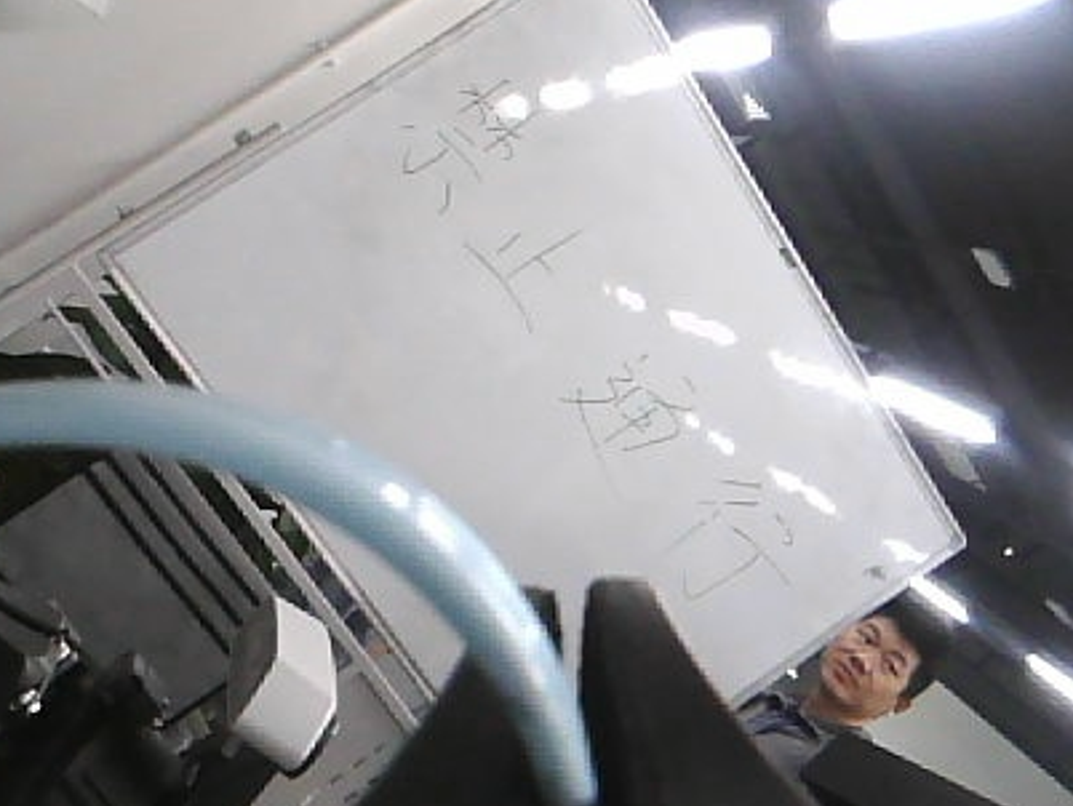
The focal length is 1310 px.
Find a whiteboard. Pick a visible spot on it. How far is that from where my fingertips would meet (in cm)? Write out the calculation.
Where the fingertips would meet: pixel (575, 674), depth: about 12.0 cm
Whiteboard: pixel (551, 369), depth: about 203.1 cm
Forward = object depth - fingertip depth = 203.1 - 12.0 = 191.1 cm
Right of the fingertips: about -3.3 cm
Down from the fingertips: about 0.6 cm
Total distance = sqrt(forward^2 + right^2 + down^2) = sqrt(191.1^2 + (-3.3)^2 + 0.6^2) = 191.1 cm
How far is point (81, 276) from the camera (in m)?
1.884
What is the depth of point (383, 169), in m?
1.946
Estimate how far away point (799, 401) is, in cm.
211.3
